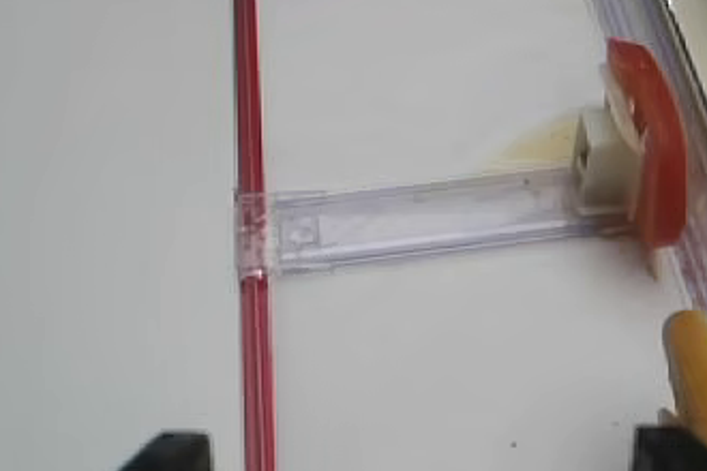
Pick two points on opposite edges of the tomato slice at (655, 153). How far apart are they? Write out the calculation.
Real size ≈ 7.5 cm
Opposite edges: (638, 46), (670, 244)
Size in the image = √((670 - 638)² + (244 - 46)²) = 201 px
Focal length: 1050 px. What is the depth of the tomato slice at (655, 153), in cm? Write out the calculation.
Depth = focal length · real size / size in the image = 1050 · 7.5 / 201 = 39.2 cm
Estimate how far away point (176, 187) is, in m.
0.432
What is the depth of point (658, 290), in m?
0.393
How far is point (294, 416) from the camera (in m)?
0.370
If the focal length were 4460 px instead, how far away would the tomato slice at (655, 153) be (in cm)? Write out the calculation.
Depth = focal length · real size / size in the image = 4460 · 7.5 / 201 = 166.4 cm
